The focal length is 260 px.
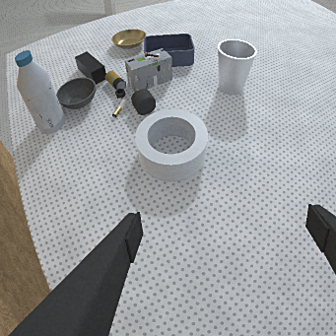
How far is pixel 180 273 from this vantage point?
0.334m

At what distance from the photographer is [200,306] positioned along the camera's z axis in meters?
0.307

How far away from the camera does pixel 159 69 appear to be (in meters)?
0.513

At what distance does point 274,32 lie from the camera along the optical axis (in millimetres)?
688

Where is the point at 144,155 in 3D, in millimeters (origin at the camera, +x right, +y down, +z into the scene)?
(-35, -19, 385)

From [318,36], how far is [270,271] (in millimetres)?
773

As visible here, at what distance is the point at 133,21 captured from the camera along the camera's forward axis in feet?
2.420

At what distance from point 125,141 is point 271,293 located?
0.340 meters

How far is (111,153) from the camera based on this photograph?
450 millimetres

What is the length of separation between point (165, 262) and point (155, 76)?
0.366 meters

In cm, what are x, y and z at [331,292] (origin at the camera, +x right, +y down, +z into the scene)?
(22.4, 18.6, 29.4)

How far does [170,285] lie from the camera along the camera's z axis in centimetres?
32.6

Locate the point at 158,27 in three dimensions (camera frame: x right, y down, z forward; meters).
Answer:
(-0.039, -0.418, 0.706)

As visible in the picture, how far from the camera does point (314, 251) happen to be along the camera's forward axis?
0.331 metres

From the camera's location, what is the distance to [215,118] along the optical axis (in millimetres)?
485
